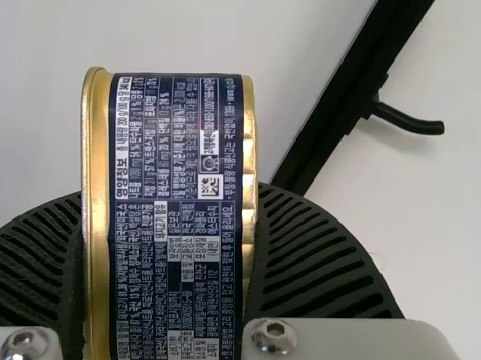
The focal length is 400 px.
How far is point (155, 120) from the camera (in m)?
0.105
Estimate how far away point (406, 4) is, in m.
0.361
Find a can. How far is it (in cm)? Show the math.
Location: (175, 222)
Edges: (83, 222), (256, 222)
Size in pixels = 256 − 83 = 173 px
Actual size ≈ 4.6 cm
Distance from the camera = focal length × actual size / size in pixels = 400 × 4.6 / 173 = 10.6 cm
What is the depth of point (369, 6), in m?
0.408
